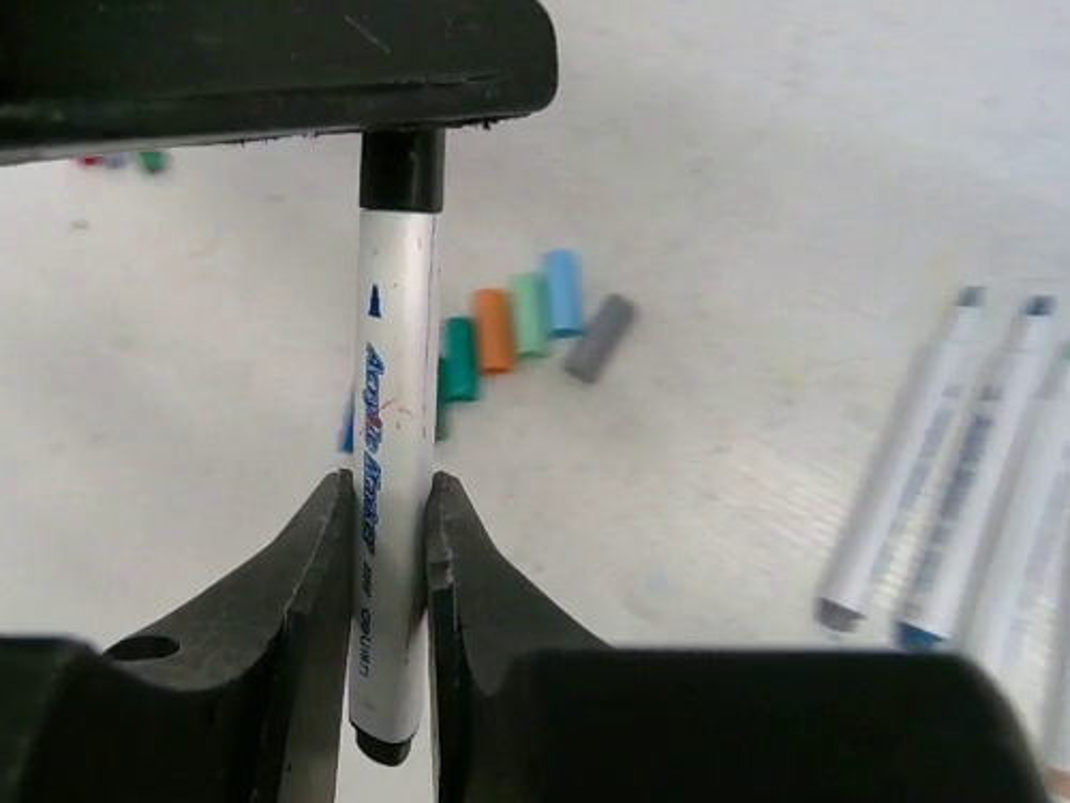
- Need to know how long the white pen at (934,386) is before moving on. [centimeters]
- It's 11.3 centimeters long.
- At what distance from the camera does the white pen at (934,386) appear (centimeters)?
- Approximately 24.9 centimeters.
